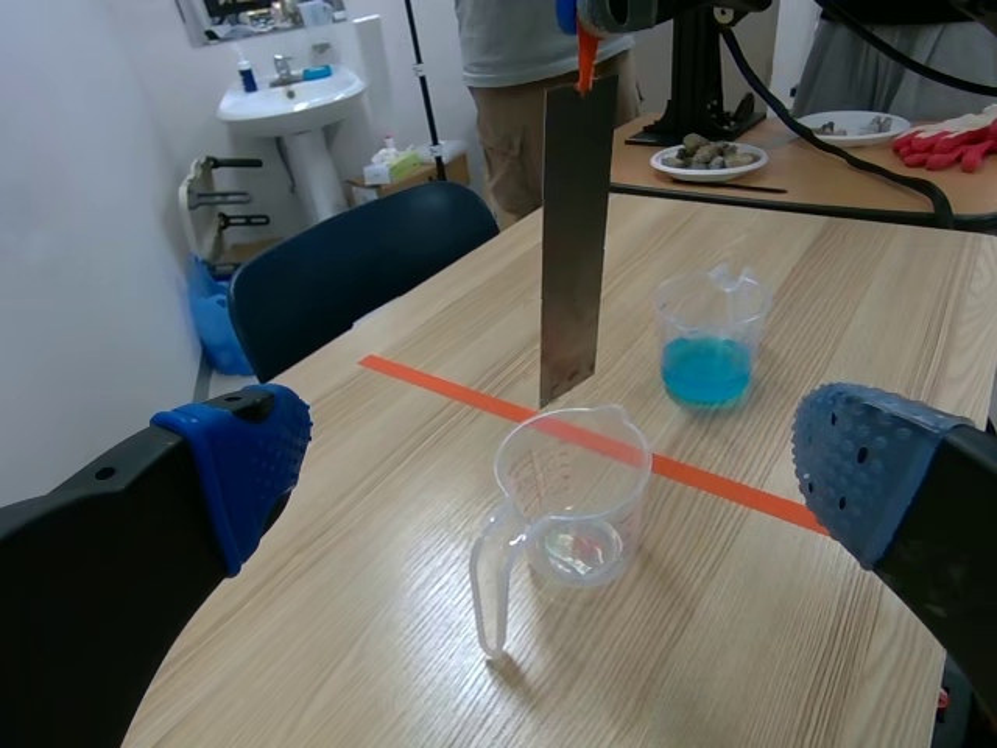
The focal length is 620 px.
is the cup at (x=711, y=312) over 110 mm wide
No

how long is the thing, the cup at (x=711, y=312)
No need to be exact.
Roughly 119 mm

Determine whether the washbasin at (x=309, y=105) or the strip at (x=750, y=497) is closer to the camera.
The strip

